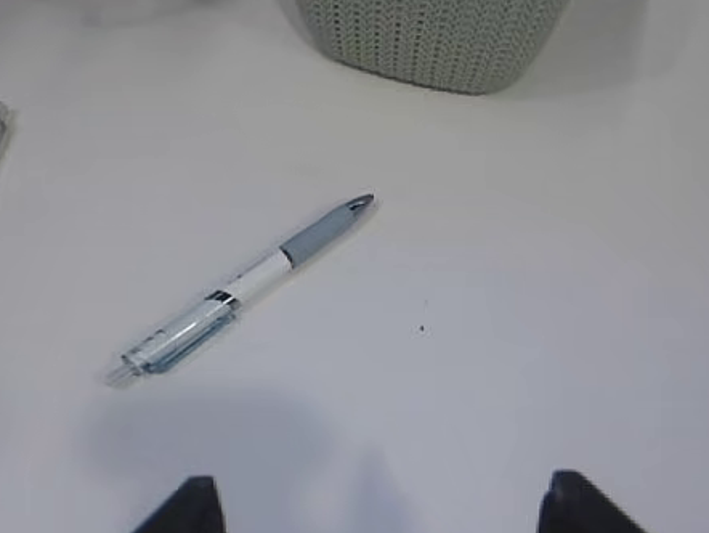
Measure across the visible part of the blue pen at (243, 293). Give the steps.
True size ≈ 14.6 cm
Edges: (116, 382), (375, 201)
Apparent size = √((375 − 116)² + (382 − 201)²) = 316 px
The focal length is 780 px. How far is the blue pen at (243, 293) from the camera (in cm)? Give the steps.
Distance from the camera = focal length × true size ÷ apparent size = 780 × 14.6 ÷ 316 = 36.0 cm
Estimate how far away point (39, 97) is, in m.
0.40
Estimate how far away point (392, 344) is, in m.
0.35
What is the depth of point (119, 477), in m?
0.31
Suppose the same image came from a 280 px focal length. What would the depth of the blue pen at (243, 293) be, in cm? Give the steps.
Distance from the camera = focal length × true size ÷ apparent size = 280 × 14.6 ÷ 316 = 12.9 cm
